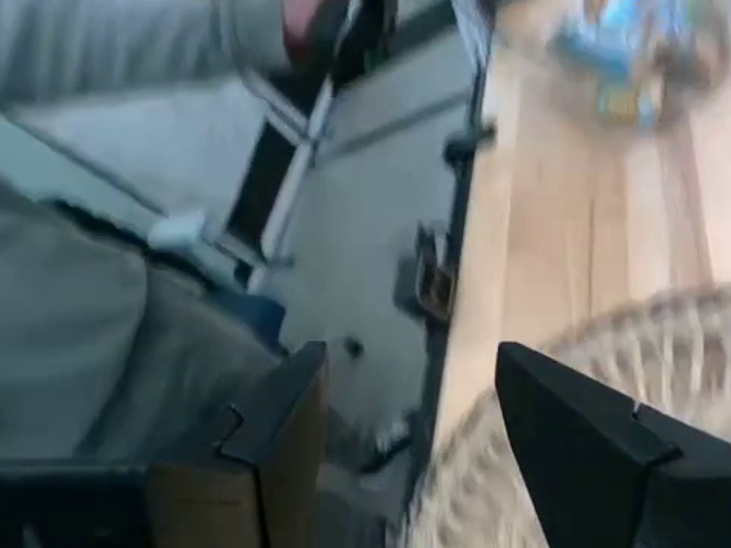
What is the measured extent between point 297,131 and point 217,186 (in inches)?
25.85

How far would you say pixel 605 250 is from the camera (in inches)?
13.78

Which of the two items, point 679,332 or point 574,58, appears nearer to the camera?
point 679,332

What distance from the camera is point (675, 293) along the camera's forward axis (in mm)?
305

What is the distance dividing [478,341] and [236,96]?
2.382 m

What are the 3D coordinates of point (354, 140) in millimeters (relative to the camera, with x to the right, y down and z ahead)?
(-59, -683, 2523)

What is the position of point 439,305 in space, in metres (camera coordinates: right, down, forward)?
(0.060, 0.025, 0.397)

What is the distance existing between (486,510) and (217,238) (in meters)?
2.059

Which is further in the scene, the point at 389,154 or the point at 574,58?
the point at 389,154

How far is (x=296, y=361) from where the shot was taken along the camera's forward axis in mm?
92

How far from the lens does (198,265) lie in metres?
1.457

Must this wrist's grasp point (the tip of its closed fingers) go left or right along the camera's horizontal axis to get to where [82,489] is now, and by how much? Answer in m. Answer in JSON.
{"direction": "left", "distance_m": 0.030}

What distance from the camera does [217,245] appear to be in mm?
2202

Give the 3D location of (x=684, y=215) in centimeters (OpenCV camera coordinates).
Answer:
(21.3, -3.9, 32.5)

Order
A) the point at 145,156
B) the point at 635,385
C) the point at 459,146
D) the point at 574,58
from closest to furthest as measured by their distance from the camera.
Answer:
the point at 635,385 < the point at 574,58 < the point at 459,146 < the point at 145,156

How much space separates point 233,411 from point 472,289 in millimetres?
356

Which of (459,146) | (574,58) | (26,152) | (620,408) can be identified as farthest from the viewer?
(26,152)

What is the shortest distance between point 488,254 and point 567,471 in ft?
1.163

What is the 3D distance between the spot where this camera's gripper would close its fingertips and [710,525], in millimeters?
65

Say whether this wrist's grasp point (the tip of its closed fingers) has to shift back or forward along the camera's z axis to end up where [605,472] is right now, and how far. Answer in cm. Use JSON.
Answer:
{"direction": "back", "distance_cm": 4.2}

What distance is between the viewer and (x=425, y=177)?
1.975 metres

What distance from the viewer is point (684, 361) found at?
276 mm

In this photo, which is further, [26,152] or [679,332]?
[26,152]

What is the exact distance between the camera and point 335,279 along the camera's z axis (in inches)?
80.13

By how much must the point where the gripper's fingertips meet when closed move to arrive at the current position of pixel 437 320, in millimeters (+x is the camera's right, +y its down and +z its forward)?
(47, 18, 286)

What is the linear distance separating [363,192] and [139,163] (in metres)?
0.945

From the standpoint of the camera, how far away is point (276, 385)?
0.263ft
